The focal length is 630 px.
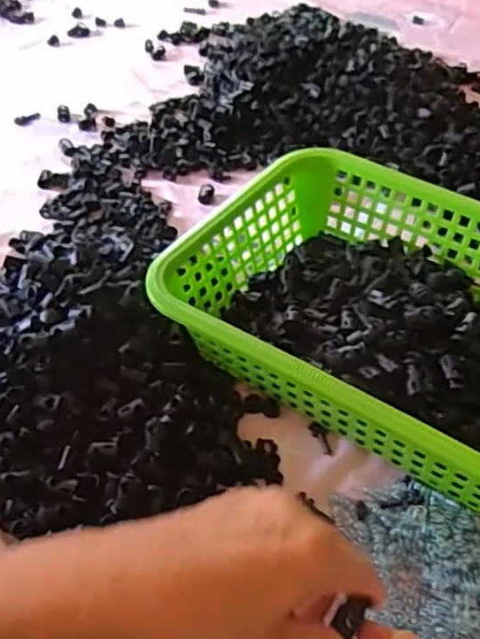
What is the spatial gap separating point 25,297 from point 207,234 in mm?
142

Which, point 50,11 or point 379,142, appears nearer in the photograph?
point 379,142

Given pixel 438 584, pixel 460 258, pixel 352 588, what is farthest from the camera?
pixel 460 258

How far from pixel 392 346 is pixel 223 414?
125mm

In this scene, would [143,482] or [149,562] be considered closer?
[149,562]

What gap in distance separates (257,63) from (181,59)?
5.43 inches

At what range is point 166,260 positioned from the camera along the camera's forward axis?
440 mm

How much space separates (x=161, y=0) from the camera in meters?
0.920

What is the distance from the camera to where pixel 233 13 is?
2.958ft

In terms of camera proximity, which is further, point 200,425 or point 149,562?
point 200,425

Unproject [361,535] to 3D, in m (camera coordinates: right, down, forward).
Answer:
(0.074, 0.132, 0.368)

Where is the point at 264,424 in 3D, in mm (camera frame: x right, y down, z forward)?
(17, 75, 435)

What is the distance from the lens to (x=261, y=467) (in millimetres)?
403

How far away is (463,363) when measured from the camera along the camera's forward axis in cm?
41.8

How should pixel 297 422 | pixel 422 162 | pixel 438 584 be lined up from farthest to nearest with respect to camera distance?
1. pixel 422 162
2. pixel 297 422
3. pixel 438 584

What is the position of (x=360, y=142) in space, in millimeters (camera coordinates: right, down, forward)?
(117, -167, 635)

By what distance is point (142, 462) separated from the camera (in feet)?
1.244

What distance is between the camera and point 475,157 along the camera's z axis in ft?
1.986

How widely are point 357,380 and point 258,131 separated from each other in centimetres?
34.6

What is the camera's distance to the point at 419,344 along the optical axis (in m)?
0.427

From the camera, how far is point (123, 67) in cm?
80.1

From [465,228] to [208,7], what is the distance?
23.34 inches

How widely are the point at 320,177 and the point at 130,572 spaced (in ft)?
1.273
